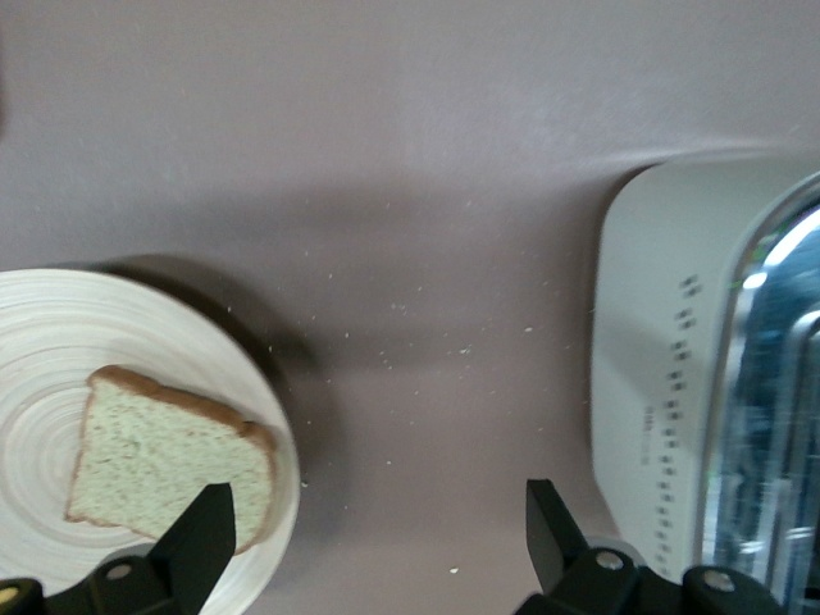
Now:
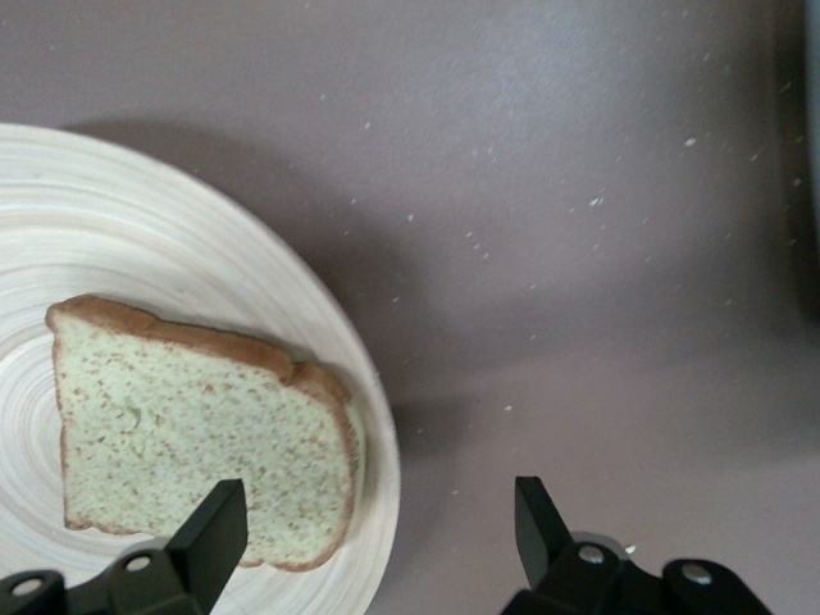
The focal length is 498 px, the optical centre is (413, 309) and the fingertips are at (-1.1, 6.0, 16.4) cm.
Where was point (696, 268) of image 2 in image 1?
[522, 404]
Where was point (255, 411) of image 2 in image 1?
[218, 450]
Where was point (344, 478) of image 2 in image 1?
[268, 495]
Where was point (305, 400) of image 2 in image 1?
[251, 446]
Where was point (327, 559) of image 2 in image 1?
[249, 547]
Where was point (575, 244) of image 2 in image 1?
[448, 373]
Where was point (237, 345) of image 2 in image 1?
[212, 408]
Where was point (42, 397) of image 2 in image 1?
[59, 429]
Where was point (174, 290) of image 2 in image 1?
[169, 368]
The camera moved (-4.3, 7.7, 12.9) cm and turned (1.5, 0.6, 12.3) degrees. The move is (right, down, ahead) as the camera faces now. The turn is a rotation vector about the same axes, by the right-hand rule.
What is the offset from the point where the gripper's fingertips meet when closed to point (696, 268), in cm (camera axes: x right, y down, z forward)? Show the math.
Match in image 1: (522, 404)
Lens distortion: small
Corrected for the turn = (522, 404) rotated by (-1.5, -0.6, -12.3) degrees = (536, 392)
Parallax in x = 536 − 696 = -160 px
Pixels from centre = 536 − 413 = 123 px
Depth = (focal length × move right − pixels from centre × move ahead) / parallax = (498 × (-4.3) − 123 × 12.9) / (-160) = (-2141.4 − 1586.7) / (-160) = -3728.1 / (-160) = 23.3 cm
Right of the camera ≈ 13.4 cm
Down from the camera ≈ -1.9 cm
From the fingertips = (right, down, depth) − fingertips = (13.4, -1.9, 23.3) − (-1.1, 6.0, 16.4) = (14.5, -7.9, 6.9) cm
Between the fingers? no
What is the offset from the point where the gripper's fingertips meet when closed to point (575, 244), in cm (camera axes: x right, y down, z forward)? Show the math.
Match in image 1: (448, 373)
Lens distortion: small
Corrected for the turn = (448, 373) rotated by (-1.5, -0.6, -12.3) degrees = (457, 378)
Parallax in y = 378 − 244 = 134 px
Pixels from centre = 378 − 309 = 69 px
Depth = (focal length × move down − pixels from centre × move ahead) / parallax = (498 × 7.7 − 69 × 12.9) / 134 = (3834.6 − 890.1) / 134 = 2944.5 / 134 = 22.0 cm
Right of the camera = (x − centre x) × depth / focal length = (575 − 413) × 22.0 / 498 = 7.2 cm
Down from the camera = (y − centre y) × depth / focal length = (244 − 309) × 22.0 / 498 = -2.9 cm
From the fingertips = (right, down, depth) − fingertips = (7.2, -2.9, 22.0) − (-1.1, 6.0, 16.4) = (8.3, -8.9, 5.6) cm
Between the fingers? no
